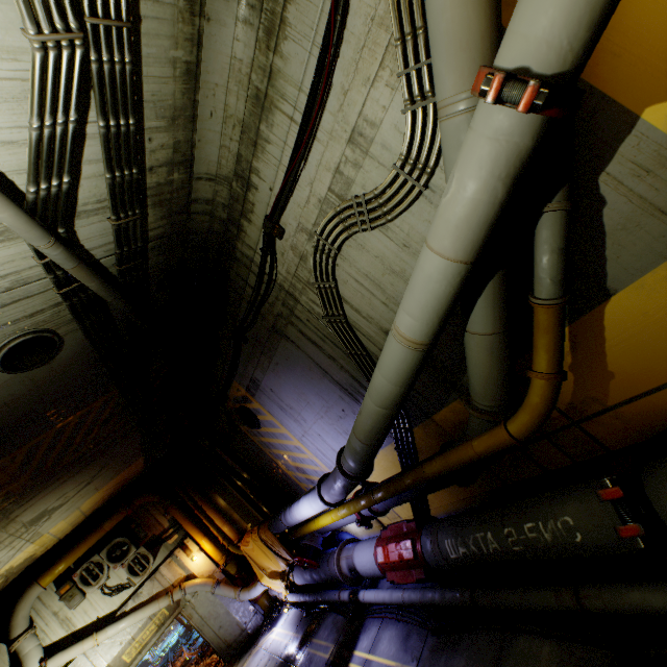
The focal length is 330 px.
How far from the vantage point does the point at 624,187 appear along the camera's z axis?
111 inches

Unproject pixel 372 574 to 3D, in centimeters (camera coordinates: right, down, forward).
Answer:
(80, 492, 680)

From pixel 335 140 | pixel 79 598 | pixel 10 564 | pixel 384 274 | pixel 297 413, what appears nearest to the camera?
pixel 335 140

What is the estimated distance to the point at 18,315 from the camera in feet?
14.4

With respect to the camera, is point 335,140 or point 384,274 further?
point 384,274

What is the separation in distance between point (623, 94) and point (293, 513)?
28.3 ft

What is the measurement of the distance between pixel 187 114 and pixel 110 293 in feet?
9.07

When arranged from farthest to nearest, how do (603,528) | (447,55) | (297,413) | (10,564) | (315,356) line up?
1. (10,564)
2. (297,413)
3. (315,356)
4. (603,528)
5. (447,55)

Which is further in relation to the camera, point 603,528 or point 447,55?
point 603,528

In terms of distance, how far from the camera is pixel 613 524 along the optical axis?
3.11m

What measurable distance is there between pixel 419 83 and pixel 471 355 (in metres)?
2.76

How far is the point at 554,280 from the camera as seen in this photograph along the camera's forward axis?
2828mm

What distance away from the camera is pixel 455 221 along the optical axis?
2.53 meters

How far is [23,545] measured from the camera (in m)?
9.38

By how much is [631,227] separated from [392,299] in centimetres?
255

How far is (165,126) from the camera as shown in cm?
420

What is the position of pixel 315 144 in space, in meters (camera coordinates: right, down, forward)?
(-0.23, -2.36, 4.17)

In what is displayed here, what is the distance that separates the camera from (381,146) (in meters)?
3.74

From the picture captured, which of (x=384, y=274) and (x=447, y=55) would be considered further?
(x=384, y=274)

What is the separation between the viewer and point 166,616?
11602 mm

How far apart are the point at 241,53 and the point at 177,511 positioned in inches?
563

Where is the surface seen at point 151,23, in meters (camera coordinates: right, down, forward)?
(-1.83, -3.12, 3.35)

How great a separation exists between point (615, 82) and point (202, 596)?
642 inches
